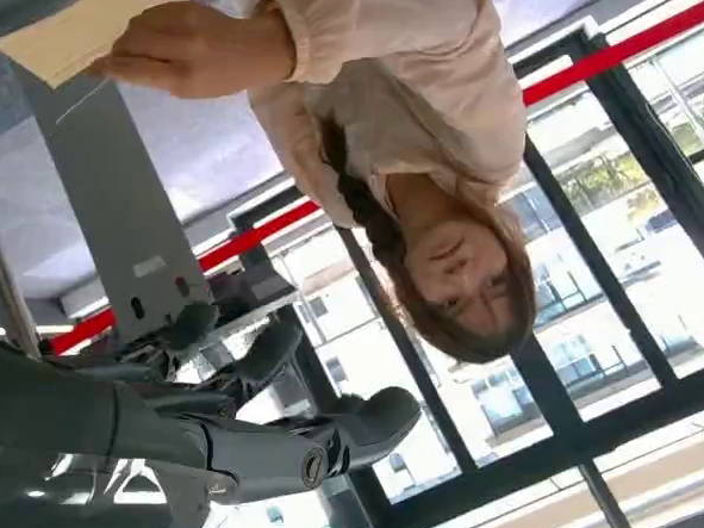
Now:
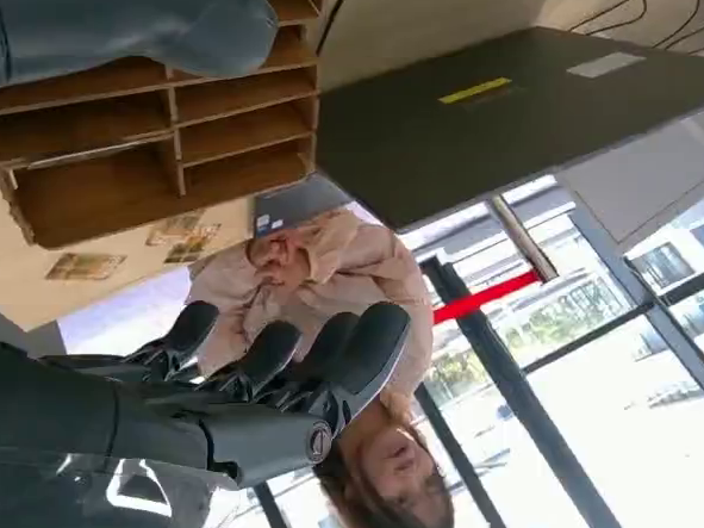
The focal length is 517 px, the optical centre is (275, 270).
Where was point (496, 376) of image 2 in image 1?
[653, 179]
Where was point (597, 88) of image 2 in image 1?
out of view
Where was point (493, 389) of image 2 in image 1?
[648, 194]
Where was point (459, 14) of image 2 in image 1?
out of view
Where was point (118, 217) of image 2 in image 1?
out of view
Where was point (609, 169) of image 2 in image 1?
out of view
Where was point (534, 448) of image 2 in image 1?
[695, 258]
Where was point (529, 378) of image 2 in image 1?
[699, 179]
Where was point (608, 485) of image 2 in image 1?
out of view
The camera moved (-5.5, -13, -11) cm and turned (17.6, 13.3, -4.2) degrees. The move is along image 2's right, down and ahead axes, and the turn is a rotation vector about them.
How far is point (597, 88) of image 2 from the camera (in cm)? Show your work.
In image 1: out of view, so can't triangulate
Estimated depth ~ 43.2 cm
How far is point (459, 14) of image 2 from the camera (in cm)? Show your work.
In image 1: out of view, so can't triangulate
Estimated depth ~ 51.7 cm
